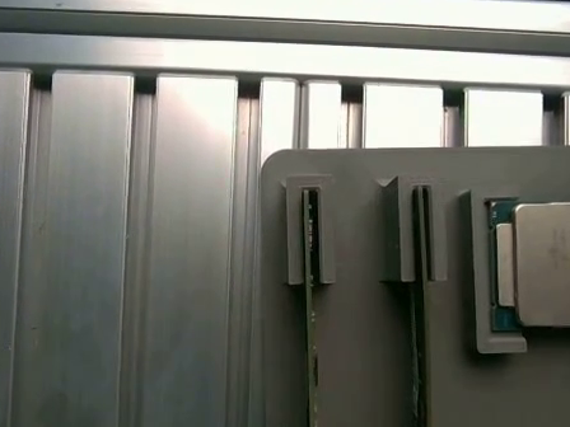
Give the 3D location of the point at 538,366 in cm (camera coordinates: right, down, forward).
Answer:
(9.2, 5.5, 17.5)

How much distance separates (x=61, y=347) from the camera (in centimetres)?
18.4

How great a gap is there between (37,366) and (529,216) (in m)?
0.185

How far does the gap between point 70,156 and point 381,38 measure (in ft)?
0.423

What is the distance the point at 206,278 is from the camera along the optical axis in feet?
0.616

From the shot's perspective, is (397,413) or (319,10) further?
(319,10)

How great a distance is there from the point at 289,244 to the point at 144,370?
0.075 m

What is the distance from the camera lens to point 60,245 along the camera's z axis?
0.622 feet

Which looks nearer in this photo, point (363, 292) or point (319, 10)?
point (363, 292)

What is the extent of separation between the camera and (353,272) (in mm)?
179

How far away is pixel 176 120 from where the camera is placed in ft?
0.643

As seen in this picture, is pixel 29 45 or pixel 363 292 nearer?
pixel 363 292

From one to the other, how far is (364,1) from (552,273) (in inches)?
4.90

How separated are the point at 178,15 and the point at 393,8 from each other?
0.275 ft

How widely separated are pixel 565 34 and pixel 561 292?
107 mm

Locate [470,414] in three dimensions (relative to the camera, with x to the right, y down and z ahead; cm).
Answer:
(6.6, 7.2, 17.2)

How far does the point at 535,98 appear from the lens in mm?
198

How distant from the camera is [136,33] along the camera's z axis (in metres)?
0.201

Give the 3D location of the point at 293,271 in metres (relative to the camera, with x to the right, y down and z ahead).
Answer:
(0.003, 0.019, 0.159)

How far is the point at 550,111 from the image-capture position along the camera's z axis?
7.88 inches

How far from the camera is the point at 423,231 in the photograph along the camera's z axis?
6.20 inches
